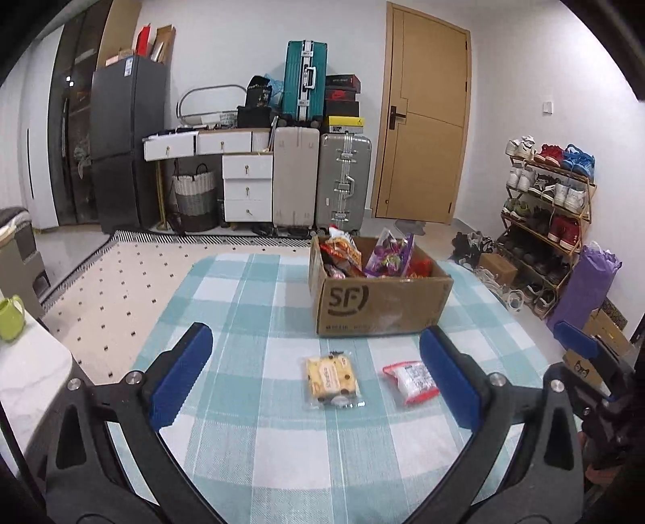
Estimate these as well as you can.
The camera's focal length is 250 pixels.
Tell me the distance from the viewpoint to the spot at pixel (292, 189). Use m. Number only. 2.14
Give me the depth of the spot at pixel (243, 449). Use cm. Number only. 25
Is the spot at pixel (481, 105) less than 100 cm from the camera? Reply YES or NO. NO.
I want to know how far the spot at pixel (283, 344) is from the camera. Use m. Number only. 0.44
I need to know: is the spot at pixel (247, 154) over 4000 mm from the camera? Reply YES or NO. NO.
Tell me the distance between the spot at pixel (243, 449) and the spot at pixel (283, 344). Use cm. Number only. 22
